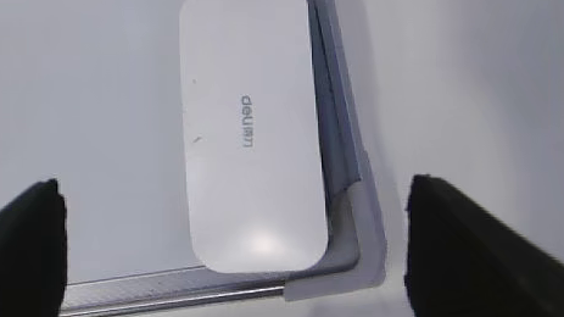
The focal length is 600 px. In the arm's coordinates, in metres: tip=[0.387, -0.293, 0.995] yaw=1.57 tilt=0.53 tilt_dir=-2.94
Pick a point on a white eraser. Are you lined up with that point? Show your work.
White eraser: pixel (247, 126)
Going straight down, the gripper lands at: (265, 177)
Gap right in the picture ≈ -0.007 m
Gap up in the picture ≈ 0.023 m
Picture right, in the arm's axes = (cos(yaw), sin(yaw)) = (cos(1.57), sin(1.57)) = (0.001, 1.000)
Picture up, in the arm's axes = (-sin(yaw), cos(yaw)) = (-1.000, 0.001)
Move = gap right × picture right + gap up × picture up = -0.007 × (0.001, 1.000) + 0.023 × (-1.000, 0.001) = (-0.023, -0.007) m
Target = tip + move = (0.387, -0.293) + (-0.023, -0.007) = (0.364, -0.300) m
Distance to move = √((-0.023)² + (-0.007)²) = 0.024 m
Lined up (within 0.02 m)? 0.024 ≥ 0.02, so no
